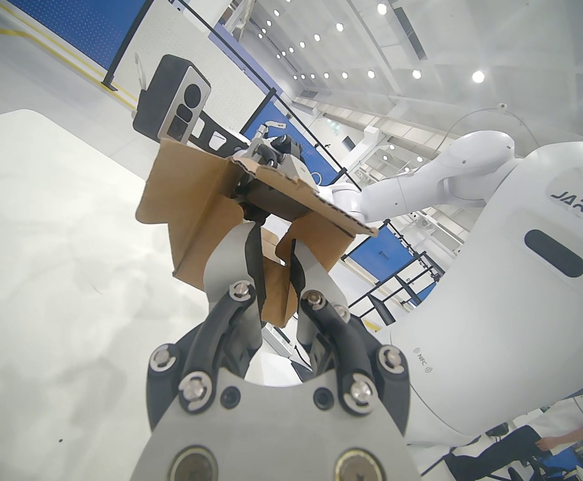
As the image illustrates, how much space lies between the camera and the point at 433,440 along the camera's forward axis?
314mm

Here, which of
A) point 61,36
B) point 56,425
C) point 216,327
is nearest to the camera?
point 216,327

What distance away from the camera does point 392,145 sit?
526.1 centimetres

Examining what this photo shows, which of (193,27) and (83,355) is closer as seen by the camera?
(83,355)

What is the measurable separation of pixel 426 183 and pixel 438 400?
14.96 inches

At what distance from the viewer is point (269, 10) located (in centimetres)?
478.5

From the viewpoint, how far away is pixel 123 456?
19.4cm

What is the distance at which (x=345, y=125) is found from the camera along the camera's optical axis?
18.347 feet

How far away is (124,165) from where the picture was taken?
1.523 metres

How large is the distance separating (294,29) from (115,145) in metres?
5.714

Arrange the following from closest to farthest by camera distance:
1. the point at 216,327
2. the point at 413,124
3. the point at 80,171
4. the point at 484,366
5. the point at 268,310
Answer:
the point at 216,327, the point at 268,310, the point at 484,366, the point at 80,171, the point at 413,124

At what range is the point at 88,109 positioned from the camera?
5.429 feet

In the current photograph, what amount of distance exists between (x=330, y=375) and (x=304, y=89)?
7449 mm

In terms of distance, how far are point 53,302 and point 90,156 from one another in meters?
0.361

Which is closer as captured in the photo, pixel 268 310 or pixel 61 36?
pixel 268 310

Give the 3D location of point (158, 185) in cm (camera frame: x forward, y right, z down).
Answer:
(10.7, -6.0, -2.9)

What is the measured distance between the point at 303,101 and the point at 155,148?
5.199 metres

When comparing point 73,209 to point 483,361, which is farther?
point 73,209

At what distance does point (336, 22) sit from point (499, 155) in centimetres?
582.1

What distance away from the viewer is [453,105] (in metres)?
3.835

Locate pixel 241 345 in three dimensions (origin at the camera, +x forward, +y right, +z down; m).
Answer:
(0.084, -0.014, 0.039)

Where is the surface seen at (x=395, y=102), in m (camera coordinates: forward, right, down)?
(4.842, 2.682, -3.269)

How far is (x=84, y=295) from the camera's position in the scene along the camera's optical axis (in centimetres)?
27.0
